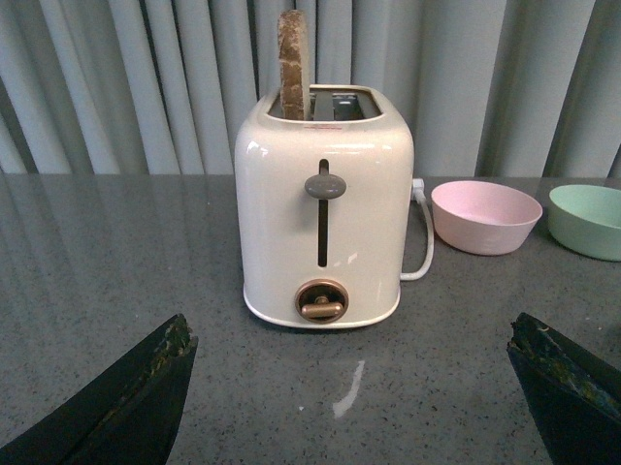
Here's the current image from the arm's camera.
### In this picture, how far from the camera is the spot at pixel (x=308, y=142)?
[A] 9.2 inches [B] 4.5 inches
[A]

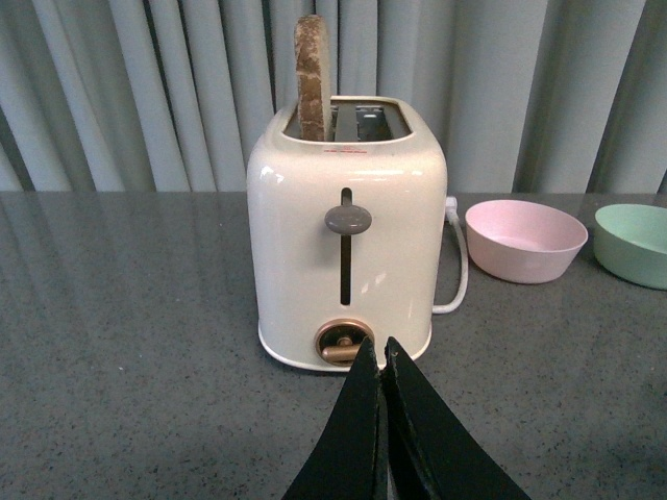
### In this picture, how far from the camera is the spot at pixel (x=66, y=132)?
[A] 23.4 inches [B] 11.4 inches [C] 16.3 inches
[A]

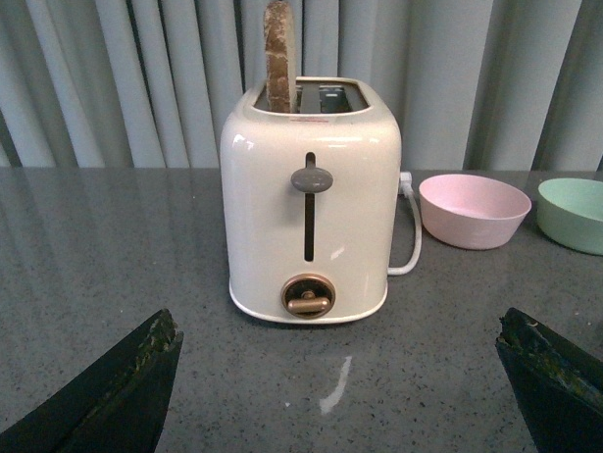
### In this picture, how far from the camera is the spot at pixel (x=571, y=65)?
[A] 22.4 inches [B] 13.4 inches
[A]

